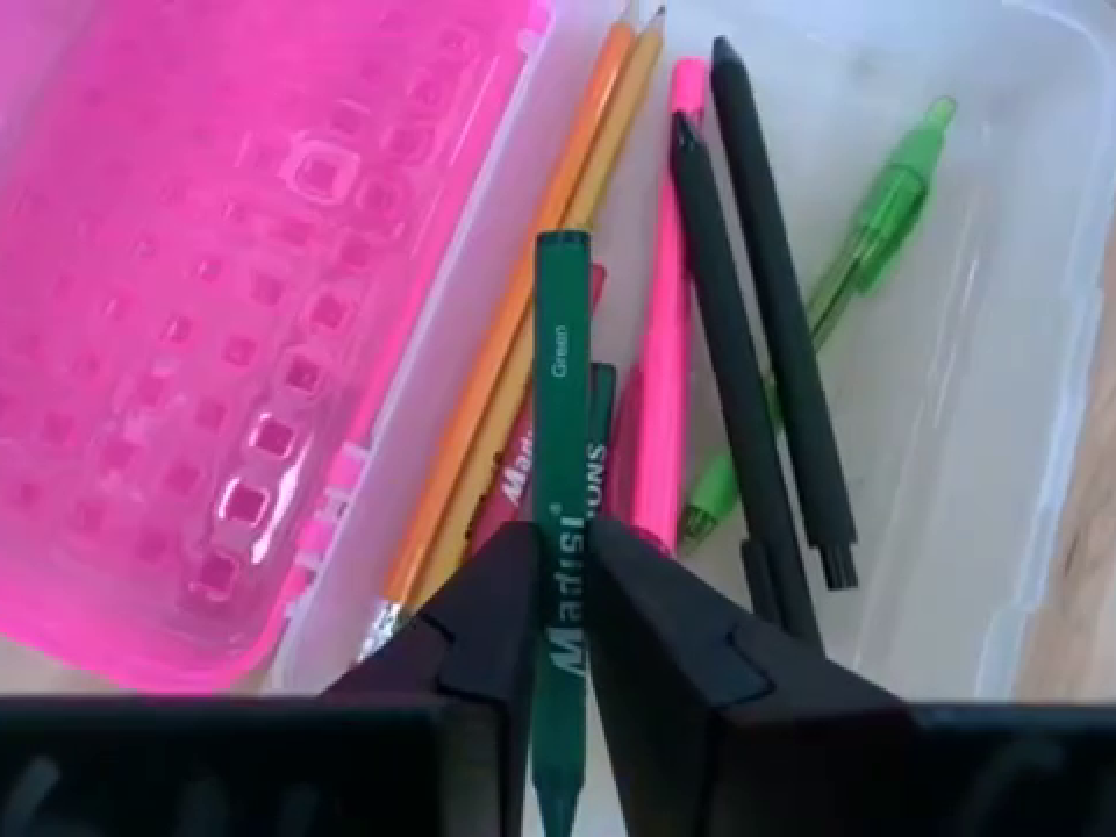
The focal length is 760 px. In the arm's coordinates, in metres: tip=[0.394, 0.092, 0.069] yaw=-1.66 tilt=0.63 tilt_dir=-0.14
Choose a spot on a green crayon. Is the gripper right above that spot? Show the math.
Green crayon: pixel (563, 445)
Going straight down, the gripper lands at: (531, 591)
Offset right in the picture ≈ -0.001 m
Offset up in the picture ≈ 0.014 m
Picture right, in the arm's axes = (cos(yaw), sin(yaw)) = (cos(-1.66), sin(-1.66)) = (-0.089, -0.996)
Picture up, in the arm's axes = (-sin(yaw), cos(yaw)) = (0.996, -0.089)
Move = offset right × picture right + offset up × picture up = -0.001 × (-0.089, -0.996) + 0.014 × (0.996, -0.089) = (0.014, 0.000) m
New position = tip + move = (0.394, 0.092) + (0.014, 0.000) = (0.408, 0.092) m
Length of the move = √(0.014² + 0.000²) = 0.014 m
Lined up (within 0.02 m)? 0.014 < 0.02, so yes
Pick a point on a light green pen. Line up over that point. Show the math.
Light green pen: pixel (863, 242)
Going straight down, the gripper lands at: (531, 591)
Offset right in the picture ≈ 0.084 m
Offset up in the picture ≈ 0.084 m
Picture right, in the arm's axes = (cos(yaw), sin(yaw)) = (cos(-1.66), sin(-1.66)) = (-0.089, -0.996)
Picture up, in the arm's axes = (-sin(yaw), cos(yaw)) = (0.996, -0.089)
Move = offset right × picture right + offset up × picture up = 0.084 × (-0.089, -0.996) + 0.084 × (0.996, -0.089) = (0.076, -0.091) m
New position = tip + move = (0.394, 0.092) + (0.076, -0.091) = (0.470, 0.001) m
Length of the move = √(0.076² + (-0.091)²) = 0.119 m
Lined up before the move (within 0.02 m)? 0.119 ≥ 0.02, so no
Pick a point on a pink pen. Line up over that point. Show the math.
Pink pen: pixel (663, 349)
Going straight down, the gripper lands at: (531, 591)
Offset right in the picture ≈ 0.030 m
Offset up in the picture ≈ 0.054 m
Picture right, in the arm's axes = (cos(yaw), sin(yaw)) = (cos(-1.66), sin(-1.66)) = (-0.089, -0.996)
Picture up, in the arm's axes = (-sin(yaw), cos(yaw)) = (0.996, -0.089)
Move = offset right × picture right + offset up × picture up = 0.030 × (-0.089, -0.996) + 0.054 × (0.996, -0.089) = (0.051, -0.035) m
New position = tip + move = (0.394, 0.092) + (0.051, -0.035) = (0.445, 0.057) m
Length of the move = √(0.051² + (-0.035)²) = 0.062 m
Lined up before the move (within 0.02 m)? 0.062 ≥ 0.02, so no
